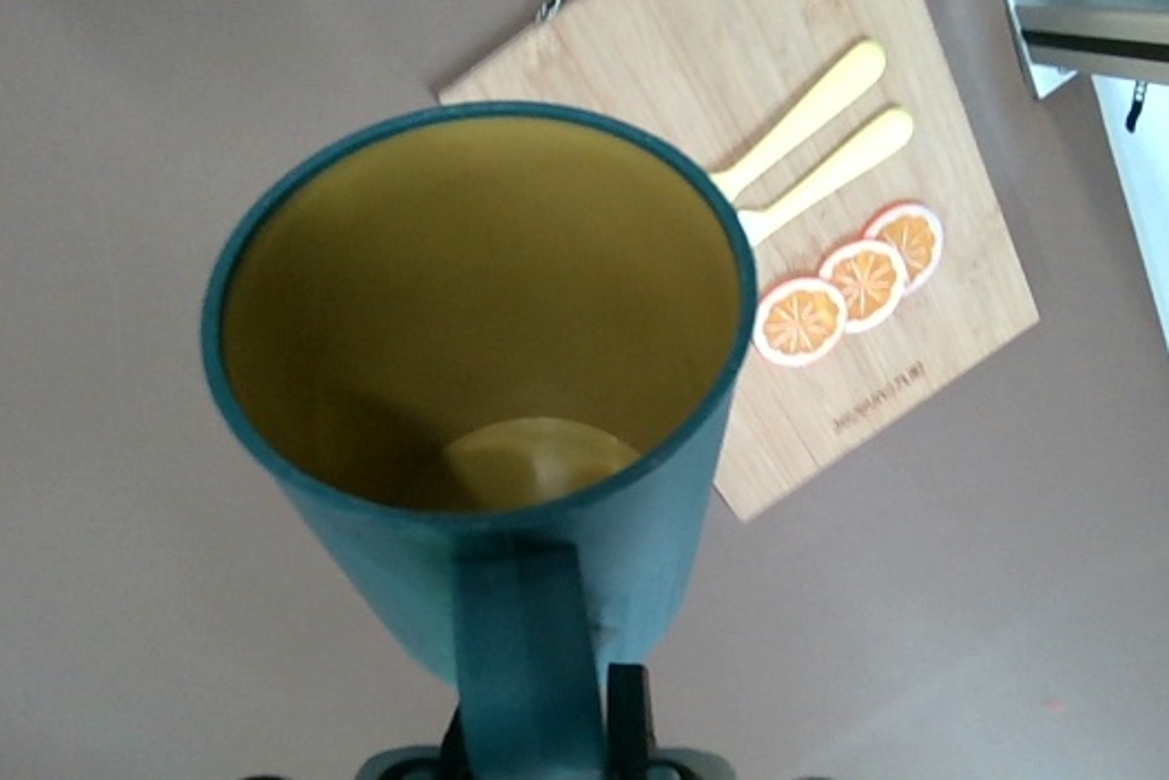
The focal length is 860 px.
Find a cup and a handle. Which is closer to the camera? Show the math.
Cup: pixel (479, 322), depth ≈ 20.2 cm
Handle: pixel (857, 69), depth ≈ 44.8 cm
Depths: 20.2 < 44.8
Answer: cup
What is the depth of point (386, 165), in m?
0.162
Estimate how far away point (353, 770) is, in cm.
61.8
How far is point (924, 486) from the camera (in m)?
0.627
